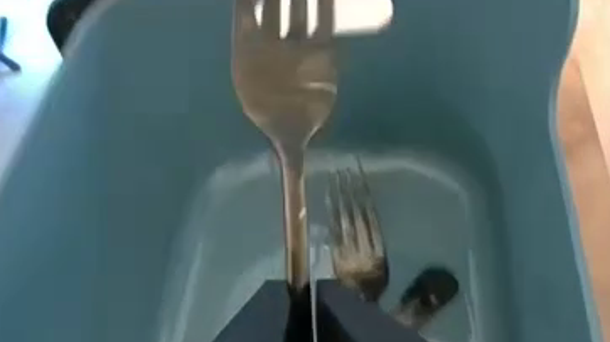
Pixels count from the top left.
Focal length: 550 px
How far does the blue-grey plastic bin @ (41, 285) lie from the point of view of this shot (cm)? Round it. Maybe 17 cm.
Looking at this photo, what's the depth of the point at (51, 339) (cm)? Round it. Estimated at 17 cm.
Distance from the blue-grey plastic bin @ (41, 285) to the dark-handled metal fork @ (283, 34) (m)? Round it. 0.12 m
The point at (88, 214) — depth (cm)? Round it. Close to 20 cm.
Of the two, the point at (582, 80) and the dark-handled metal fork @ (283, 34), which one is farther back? The point at (582, 80) is further away.
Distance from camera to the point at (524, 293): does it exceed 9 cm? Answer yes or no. yes
